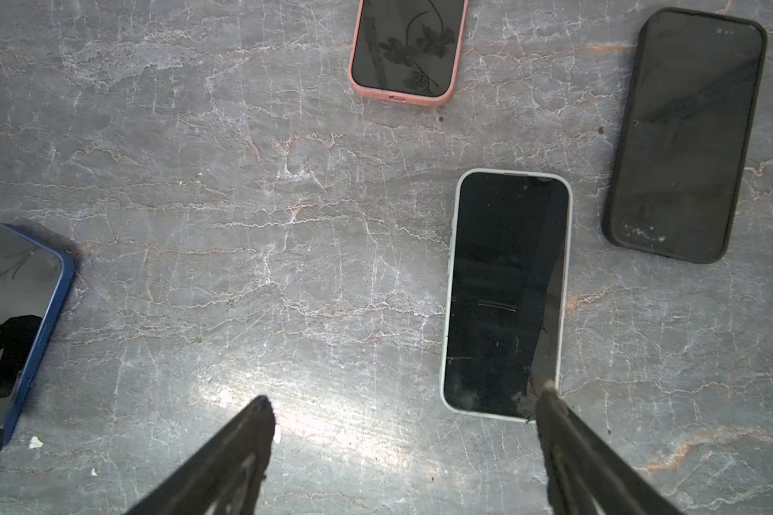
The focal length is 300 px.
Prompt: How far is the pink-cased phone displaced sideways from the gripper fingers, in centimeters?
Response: left by 2.0

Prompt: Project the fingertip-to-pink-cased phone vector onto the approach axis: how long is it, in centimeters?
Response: 16.7

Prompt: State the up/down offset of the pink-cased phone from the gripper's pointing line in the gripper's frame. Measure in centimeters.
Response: up by 8.1

